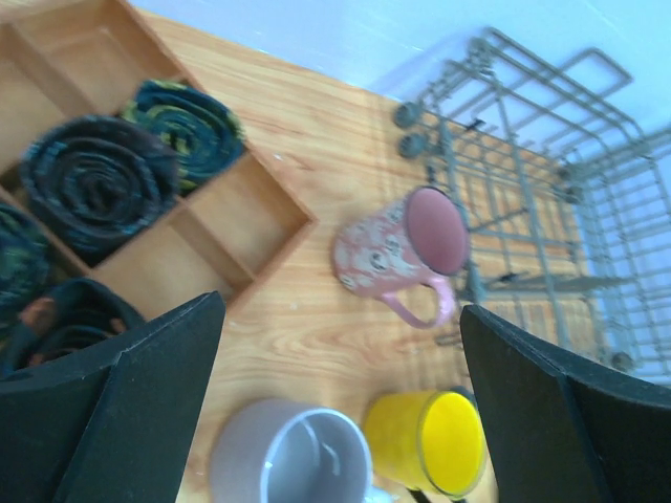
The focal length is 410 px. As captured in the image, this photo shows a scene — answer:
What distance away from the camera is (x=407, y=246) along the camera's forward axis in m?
0.354

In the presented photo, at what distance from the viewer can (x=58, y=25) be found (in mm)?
312

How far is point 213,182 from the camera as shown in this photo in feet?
1.097

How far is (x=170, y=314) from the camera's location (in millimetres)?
118

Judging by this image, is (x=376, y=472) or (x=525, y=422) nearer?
(x=525, y=422)

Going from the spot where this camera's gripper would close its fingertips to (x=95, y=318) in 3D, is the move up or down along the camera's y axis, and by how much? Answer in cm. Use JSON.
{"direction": "down", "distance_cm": 2.1}

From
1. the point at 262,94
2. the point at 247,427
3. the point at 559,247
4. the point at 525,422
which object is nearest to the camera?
the point at 525,422

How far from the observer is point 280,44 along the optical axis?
46.1 centimetres

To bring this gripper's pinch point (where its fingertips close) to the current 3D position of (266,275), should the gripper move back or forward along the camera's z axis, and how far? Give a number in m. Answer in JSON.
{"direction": "forward", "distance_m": 0.191}

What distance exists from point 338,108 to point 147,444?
480mm

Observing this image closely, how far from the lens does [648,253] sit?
0.736m

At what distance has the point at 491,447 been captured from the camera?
0.115 meters

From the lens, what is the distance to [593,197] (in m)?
0.811

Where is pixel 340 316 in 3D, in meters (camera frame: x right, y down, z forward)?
(-0.002, 0.065, 0.432)

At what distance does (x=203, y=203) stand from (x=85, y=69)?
14.5cm

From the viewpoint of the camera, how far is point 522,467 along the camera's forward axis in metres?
0.096

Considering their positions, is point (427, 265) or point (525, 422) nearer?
point (525, 422)

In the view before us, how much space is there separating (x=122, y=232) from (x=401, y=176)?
37.3 centimetres

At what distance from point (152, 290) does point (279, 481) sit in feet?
0.624

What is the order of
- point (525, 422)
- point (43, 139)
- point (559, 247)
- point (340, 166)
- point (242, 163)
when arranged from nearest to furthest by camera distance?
point (525, 422) → point (43, 139) → point (242, 163) → point (340, 166) → point (559, 247)

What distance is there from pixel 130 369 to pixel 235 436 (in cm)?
25.1

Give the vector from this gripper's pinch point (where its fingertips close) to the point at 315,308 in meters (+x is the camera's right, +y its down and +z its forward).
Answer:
(-0.027, 0.036, 0.268)

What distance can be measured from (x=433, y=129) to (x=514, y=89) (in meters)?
0.174

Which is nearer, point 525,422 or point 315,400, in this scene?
point 525,422

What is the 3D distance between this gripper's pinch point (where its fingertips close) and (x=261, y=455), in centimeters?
17.2

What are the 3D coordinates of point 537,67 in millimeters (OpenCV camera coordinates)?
(267, -257, 554)

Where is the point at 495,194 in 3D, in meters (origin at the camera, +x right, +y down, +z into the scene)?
(0.254, -0.101, 0.677)
